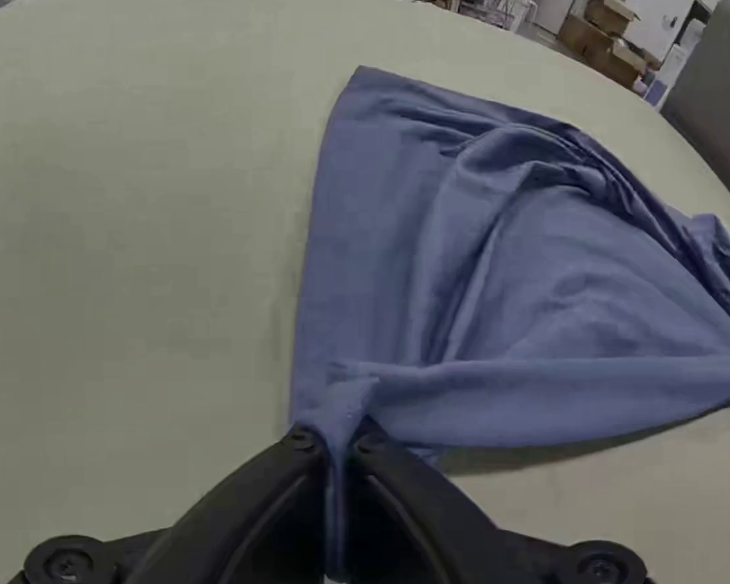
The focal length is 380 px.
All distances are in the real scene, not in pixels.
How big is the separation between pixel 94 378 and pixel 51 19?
2.452 ft

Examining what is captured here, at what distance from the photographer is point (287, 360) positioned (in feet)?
0.621

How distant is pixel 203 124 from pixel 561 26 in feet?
22.217

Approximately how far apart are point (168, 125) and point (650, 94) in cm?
519.9

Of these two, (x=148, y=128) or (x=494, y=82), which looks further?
(x=494, y=82)

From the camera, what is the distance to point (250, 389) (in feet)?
0.582

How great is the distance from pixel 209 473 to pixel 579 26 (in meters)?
6.214

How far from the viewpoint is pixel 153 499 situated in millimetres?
135

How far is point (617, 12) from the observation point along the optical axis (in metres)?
3.602

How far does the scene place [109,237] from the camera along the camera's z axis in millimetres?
201

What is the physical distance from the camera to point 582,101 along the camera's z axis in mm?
625

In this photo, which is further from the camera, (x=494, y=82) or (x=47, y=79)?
(x=494, y=82)

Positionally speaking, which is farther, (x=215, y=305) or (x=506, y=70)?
(x=506, y=70)

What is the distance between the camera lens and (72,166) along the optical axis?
22.4 cm

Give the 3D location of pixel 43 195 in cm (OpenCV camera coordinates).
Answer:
(-23.6, -6.6, 20.3)

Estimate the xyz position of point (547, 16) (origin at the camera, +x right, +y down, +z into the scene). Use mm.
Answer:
(3075, -4337, 4540)

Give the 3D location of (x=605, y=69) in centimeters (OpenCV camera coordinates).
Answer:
(324.7, -281.4, 371.9)

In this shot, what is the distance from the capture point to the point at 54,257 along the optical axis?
182mm

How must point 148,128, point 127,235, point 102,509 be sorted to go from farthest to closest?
point 148,128
point 127,235
point 102,509

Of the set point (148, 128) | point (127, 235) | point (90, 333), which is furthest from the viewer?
point (148, 128)

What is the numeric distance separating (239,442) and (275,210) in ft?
0.503

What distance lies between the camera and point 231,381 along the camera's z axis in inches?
6.98

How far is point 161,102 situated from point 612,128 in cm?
74.5
